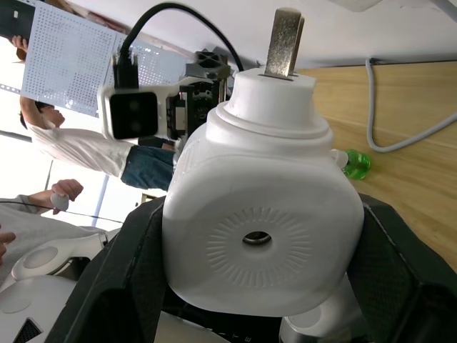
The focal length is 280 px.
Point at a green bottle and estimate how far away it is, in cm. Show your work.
Location: (355, 169)
Endpoints: (354, 179), (358, 152)
Apparent span = √((358 - 354)² + (179 - 152)²) = 27 px
Physical span ≈ 4.2 cm
Distance = focal length × physical span / apparent span = 280 × 4.2 / 27 = 43.6 cm
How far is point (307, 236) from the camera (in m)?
0.078
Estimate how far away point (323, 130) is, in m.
0.077
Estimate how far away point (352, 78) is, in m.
0.522
